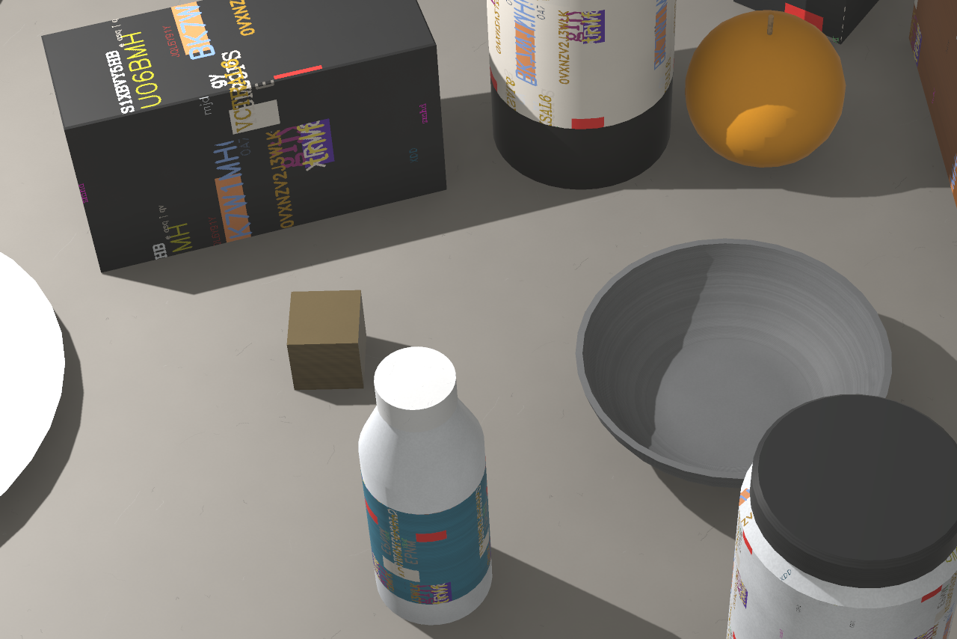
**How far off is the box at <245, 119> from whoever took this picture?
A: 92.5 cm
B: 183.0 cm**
A: 92.5 cm

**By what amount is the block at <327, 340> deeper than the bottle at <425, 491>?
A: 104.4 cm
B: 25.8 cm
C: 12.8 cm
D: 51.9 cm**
C: 12.8 cm

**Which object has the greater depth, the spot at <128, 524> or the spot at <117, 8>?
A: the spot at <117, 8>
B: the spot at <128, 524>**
A: the spot at <117, 8>

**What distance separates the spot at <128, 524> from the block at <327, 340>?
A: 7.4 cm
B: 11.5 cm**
B: 11.5 cm

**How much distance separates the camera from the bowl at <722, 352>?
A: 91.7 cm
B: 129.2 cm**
A: 91.7 cm

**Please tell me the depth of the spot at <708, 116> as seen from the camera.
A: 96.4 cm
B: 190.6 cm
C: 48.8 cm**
A: 96.4 cm

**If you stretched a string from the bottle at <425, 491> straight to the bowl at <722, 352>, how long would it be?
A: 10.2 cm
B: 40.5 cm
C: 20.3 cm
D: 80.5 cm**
C: 20.3 cm

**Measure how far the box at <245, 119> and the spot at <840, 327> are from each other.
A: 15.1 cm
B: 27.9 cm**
B: 27.9 cm

